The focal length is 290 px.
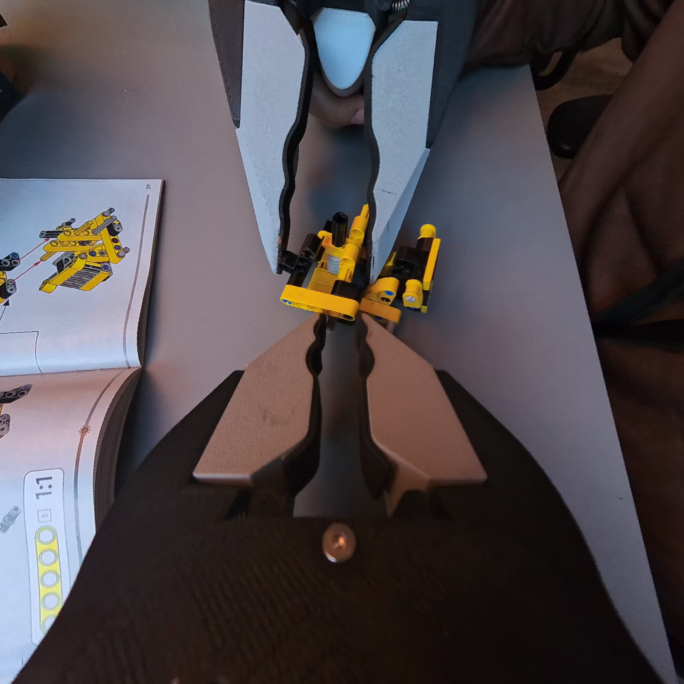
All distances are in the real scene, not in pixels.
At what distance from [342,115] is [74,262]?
6.69 inches

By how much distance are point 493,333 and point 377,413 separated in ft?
0.41

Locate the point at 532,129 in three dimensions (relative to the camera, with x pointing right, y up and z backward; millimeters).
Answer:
(151, 168, -227)

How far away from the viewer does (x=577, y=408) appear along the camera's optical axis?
162 mm

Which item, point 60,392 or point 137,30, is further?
point 137,30

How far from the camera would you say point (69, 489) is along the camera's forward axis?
0.356 feet

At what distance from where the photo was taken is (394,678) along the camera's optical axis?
1.46 inches

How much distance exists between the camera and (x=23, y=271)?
0.15 m

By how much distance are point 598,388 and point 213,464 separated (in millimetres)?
205

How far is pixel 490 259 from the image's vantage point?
18.7 cm

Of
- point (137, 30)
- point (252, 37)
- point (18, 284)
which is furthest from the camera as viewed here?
point (137, 30)

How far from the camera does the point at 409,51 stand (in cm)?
11.2

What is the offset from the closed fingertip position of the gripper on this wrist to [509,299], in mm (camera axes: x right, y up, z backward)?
(105, 12, -27)

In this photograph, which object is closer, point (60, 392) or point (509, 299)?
point (60, 392)

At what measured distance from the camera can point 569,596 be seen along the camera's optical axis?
0.154 ft

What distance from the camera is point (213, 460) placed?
6.7 centimetres

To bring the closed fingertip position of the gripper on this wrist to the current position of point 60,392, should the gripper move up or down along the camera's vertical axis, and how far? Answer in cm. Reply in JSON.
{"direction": "down", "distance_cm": 3.7}

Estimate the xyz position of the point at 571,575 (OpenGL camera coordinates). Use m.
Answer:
(0.040, -0.040, -0.049)

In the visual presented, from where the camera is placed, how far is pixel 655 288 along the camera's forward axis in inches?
6.45

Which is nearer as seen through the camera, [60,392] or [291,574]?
[291,574]

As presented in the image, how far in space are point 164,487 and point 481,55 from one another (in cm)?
33.6

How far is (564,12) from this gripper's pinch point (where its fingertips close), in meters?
0.30

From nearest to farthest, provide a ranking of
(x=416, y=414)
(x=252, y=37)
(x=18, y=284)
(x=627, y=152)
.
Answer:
(x=416, y=414), (x=252, y=37), (x=18, y=284), (x=627, y=152)

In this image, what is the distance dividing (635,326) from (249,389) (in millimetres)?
224

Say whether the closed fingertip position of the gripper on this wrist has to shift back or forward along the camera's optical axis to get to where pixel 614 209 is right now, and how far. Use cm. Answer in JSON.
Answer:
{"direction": "forward", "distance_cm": 4.1}

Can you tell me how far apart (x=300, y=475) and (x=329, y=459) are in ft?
0.24

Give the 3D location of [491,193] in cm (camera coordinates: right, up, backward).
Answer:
(10.6, 10.5, -20.3)
